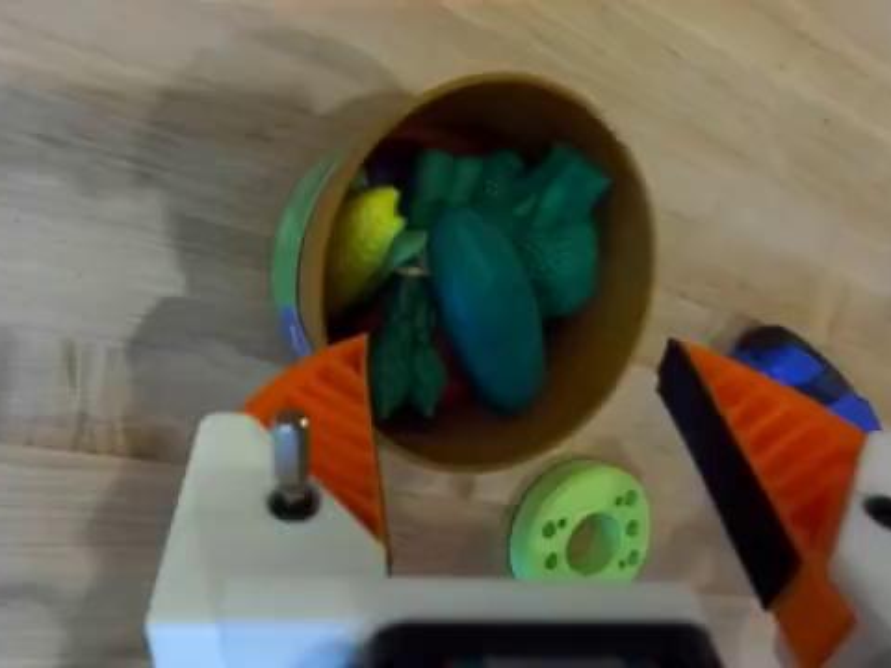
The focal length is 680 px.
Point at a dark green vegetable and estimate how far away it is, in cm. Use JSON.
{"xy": [485, 305], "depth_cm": 22.7}
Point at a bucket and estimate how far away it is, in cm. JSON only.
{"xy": [615, 318], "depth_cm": 26.5}
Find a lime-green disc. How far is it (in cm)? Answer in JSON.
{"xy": [583, 524], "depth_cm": 39.4}
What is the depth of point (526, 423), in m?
0.27
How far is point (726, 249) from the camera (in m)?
0.41
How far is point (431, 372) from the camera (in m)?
0.25
